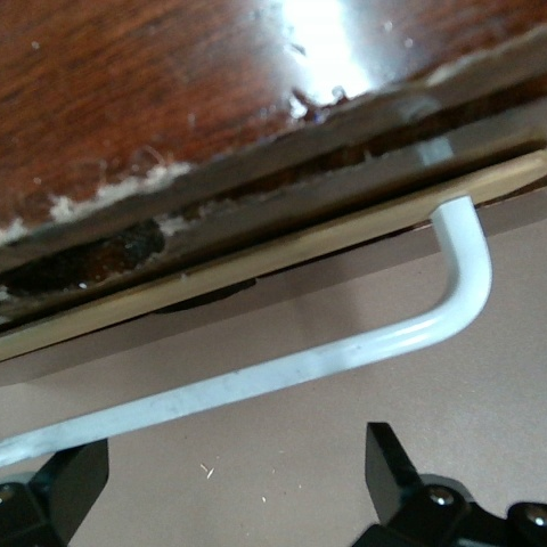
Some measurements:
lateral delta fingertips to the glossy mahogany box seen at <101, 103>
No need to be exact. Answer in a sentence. To be in line with the glossy mahogany box seen at <101, 103>, the fingertips should slide 1 centimetre to the left.
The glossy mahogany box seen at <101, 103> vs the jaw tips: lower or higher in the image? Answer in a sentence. In the image, the glossy mahogany box seen at <101, 103> appears higher than the jaw tips.
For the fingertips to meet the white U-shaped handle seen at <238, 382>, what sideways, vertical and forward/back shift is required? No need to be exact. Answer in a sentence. Your fingertips get to the white U-shaped handle seen at <238, 382> if you move the hand 0 centimetres to the right, 4 centimetres up and 5 centimetres back.
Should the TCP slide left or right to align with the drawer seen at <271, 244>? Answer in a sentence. In the photo, the drawer seen at <271, 244> is found to the right of the gripper.
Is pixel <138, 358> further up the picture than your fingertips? Yes.
